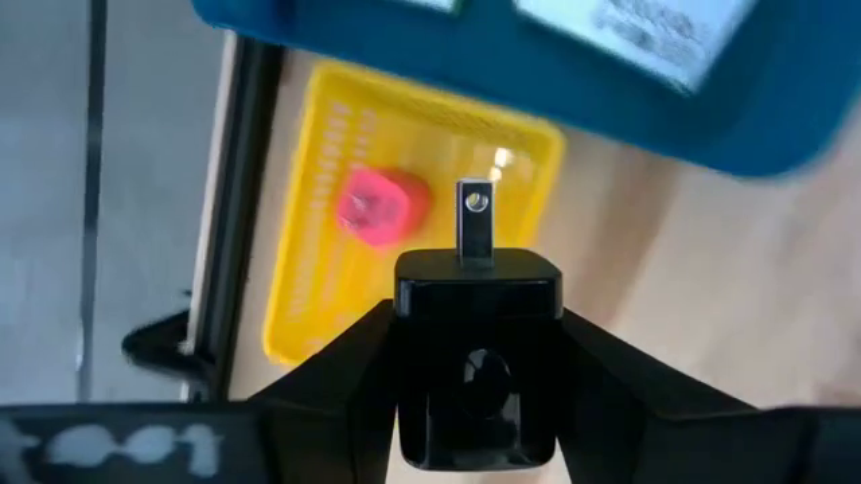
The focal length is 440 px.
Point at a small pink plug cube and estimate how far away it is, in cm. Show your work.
Location: (384, 202)
Endpoints: (346, 187), (420, 224)
Size in the image = sqrt((420 - 346)^2 + (224 - 187)^2) = 83 px
Real size: about 4.3 cm
Distance from the camera = focal length * real size / size in the image = 440 * 4.3 / 83 = 22.8 cm
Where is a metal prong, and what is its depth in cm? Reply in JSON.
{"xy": [474, 187], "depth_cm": 9.2}
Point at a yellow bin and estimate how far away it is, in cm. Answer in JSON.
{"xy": [381, 123], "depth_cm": 22.7}
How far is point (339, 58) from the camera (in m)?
0.178
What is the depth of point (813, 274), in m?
0.194
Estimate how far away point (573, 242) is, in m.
0.225
